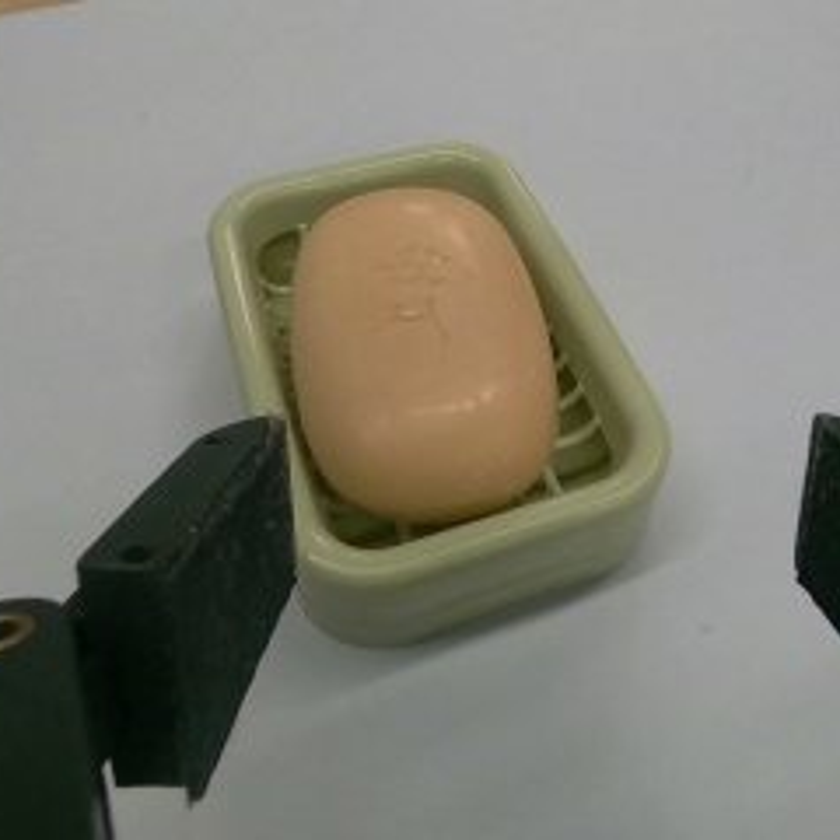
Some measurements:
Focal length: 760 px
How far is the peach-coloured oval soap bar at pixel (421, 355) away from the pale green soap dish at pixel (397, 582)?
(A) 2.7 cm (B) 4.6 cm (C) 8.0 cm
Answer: B
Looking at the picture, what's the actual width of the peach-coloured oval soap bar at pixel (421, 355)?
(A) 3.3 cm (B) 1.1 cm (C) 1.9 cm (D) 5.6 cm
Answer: D
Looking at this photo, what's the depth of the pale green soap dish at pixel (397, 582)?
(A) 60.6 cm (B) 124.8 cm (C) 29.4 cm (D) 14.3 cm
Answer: D
